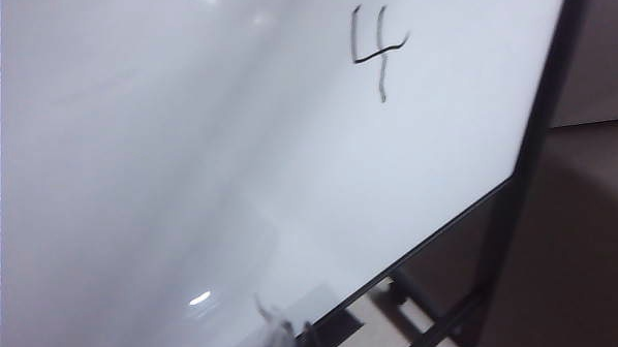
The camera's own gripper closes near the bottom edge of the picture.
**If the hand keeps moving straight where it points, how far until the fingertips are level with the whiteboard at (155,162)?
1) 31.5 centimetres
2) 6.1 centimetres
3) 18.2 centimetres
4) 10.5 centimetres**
3)

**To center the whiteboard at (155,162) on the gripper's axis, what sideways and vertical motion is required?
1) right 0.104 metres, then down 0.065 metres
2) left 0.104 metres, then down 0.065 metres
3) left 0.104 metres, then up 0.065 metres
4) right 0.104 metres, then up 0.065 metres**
2)

